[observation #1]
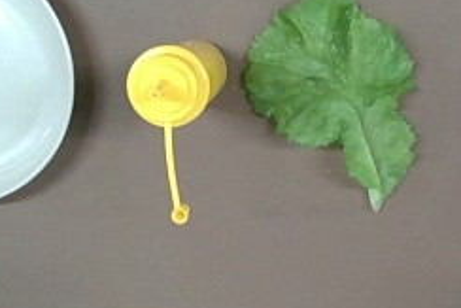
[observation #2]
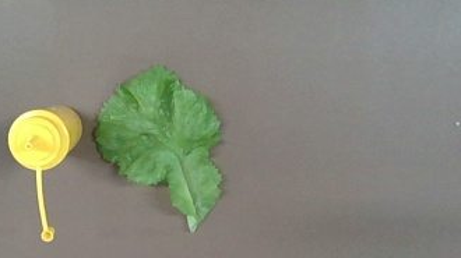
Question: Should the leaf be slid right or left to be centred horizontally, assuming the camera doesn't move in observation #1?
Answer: left

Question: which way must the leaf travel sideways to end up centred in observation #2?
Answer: right

